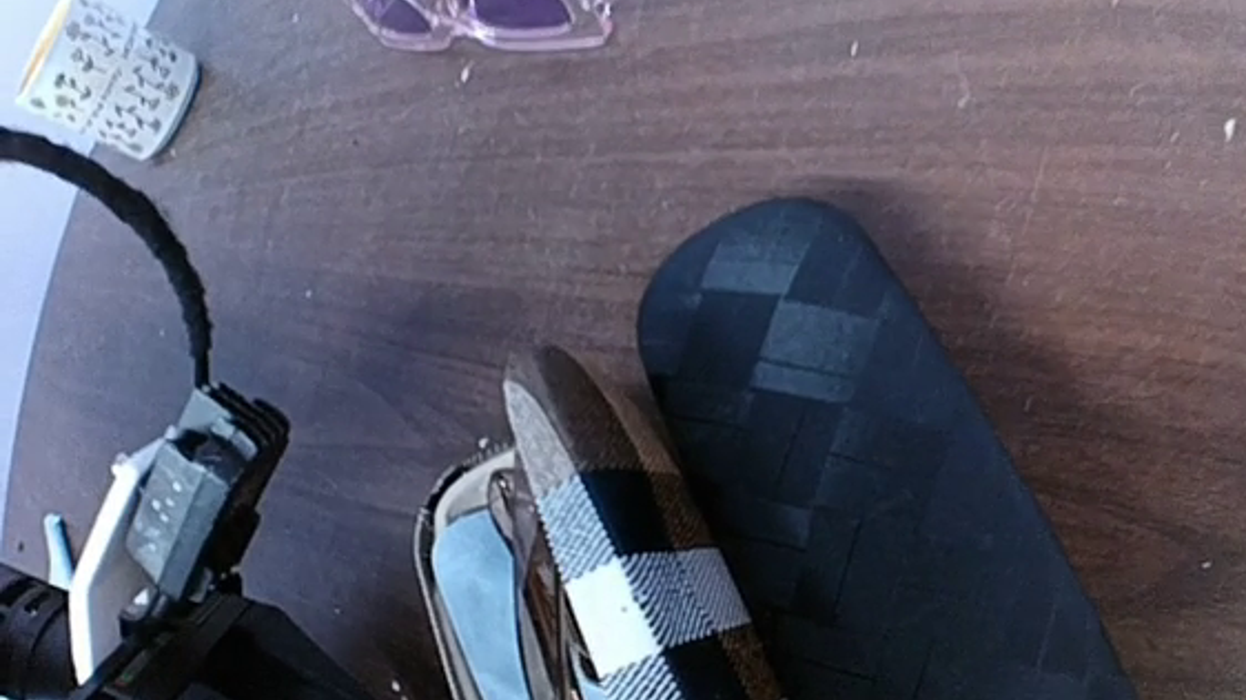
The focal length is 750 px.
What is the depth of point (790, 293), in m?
0.155
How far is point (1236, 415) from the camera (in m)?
0.142
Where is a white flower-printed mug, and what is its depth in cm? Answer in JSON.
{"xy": [105, 78], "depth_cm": 34.8}
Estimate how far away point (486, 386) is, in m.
0.230
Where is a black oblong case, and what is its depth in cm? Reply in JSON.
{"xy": [927, 623], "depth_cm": 12.8}
